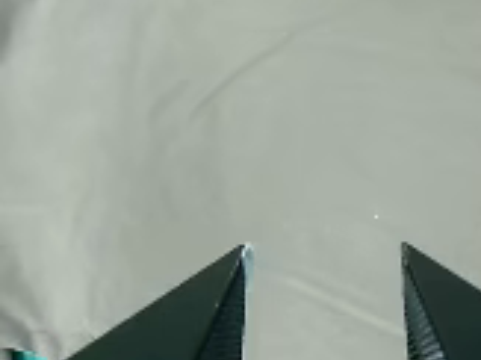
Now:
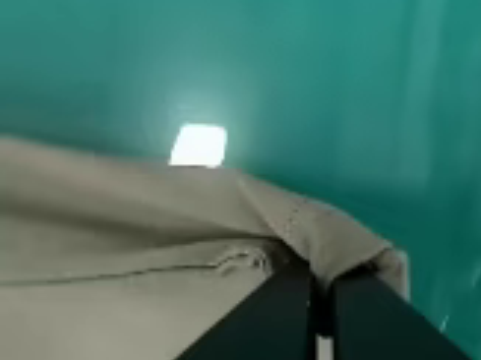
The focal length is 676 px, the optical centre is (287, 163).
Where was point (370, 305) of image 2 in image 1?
on the gripper
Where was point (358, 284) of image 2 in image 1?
on the gripper
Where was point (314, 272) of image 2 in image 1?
on the gripper
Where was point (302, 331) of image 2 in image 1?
on the gripper
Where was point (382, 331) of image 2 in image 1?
on the gripper
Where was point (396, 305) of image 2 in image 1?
on the gripper
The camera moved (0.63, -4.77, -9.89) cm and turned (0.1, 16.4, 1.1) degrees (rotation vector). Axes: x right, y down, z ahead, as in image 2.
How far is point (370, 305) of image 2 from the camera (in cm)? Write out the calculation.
Same point in image 1: it moves with the camera, so can't triangulate
Depth by eye ≈ 12.9 cm
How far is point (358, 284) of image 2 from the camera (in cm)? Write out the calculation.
Same point in image 1: it moves with the camera, so can't triangulate
Depth by eye ≈ 14.1 cm
